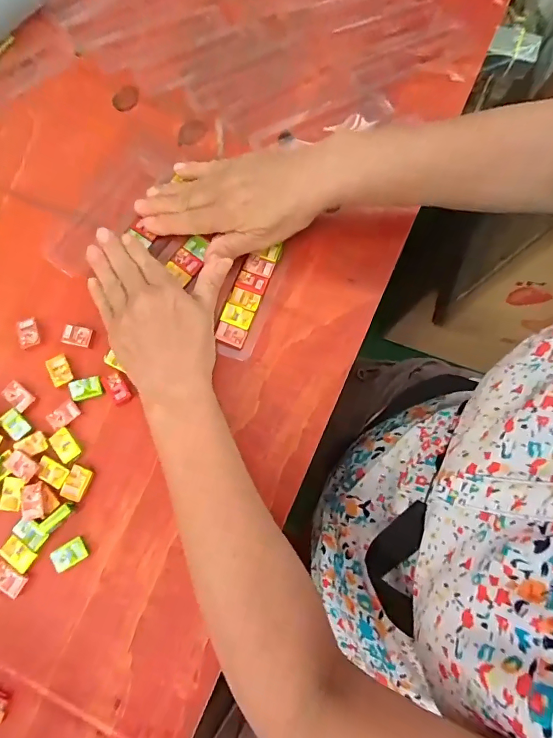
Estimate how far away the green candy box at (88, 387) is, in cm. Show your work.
Endpoints: (69, 393), (102, 384)
Real size ≈ 2.8 cm
Apparent size = √((102 - 69)² + (393 - 384)²) = 34 px
Focal length ≈ 410 px
Depth = focal length · real size / apparent size = 410 · 2.8 / 34 = 33.8 cm
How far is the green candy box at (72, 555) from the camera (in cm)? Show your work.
Endpoints: (52, 565), (86, 544)
Real size ≈ 3.0 cm
Apparent size = √((86 - 52)² + (565 - 544)²) = 40 px
Depth = focal length · real size / apparent size = 410 · 3.0 / 40 = 30.8 cm
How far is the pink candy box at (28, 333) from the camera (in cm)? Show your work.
Endpoints: (24, 319), (31, 348)
Real size ≈ 2.5 cm
Apparent size = √((31 - 24)² + (348 - 319)²) = 30 px
Depth = focal length · real size / apparent size = 410 · 2.5 / 30 = 34.2 cm
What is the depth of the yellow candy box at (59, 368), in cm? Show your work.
Endpoints: (53, 357), (66, 385)
Real size ≈ 2.6 cm
Apparent size = √((66 - 53)² + (385 - 357)²) = 31 px
Depth = focal length · real size / apparent size = 410 · 2.6 / 31 = 34.4 cm
